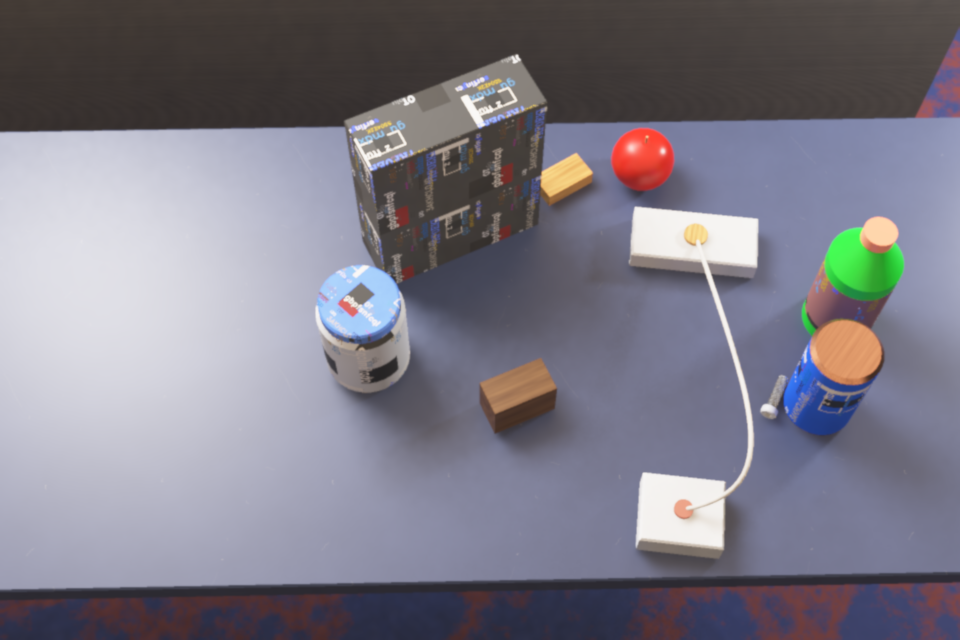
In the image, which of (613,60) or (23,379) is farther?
(613,60)

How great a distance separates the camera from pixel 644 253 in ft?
4.293

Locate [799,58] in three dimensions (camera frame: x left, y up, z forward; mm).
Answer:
(-452, 370, 1827)

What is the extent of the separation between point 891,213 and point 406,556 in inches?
24.56

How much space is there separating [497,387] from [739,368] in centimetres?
22.4

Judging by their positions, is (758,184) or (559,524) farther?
(758,184)

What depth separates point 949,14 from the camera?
5.745 ft

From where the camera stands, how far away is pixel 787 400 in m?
1.239

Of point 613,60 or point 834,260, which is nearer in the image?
point 834,260

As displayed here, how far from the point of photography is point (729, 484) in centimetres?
121.9

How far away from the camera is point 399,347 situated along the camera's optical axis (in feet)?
3.984

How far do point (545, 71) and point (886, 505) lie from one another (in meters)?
0.872

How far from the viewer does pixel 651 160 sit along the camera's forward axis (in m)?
1.326

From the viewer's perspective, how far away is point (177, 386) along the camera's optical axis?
1.267 metres

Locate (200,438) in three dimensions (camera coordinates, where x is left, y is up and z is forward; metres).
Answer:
(0.268, -0.114, 1.241)

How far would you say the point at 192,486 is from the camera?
1218mm

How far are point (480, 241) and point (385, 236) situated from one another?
130 mm
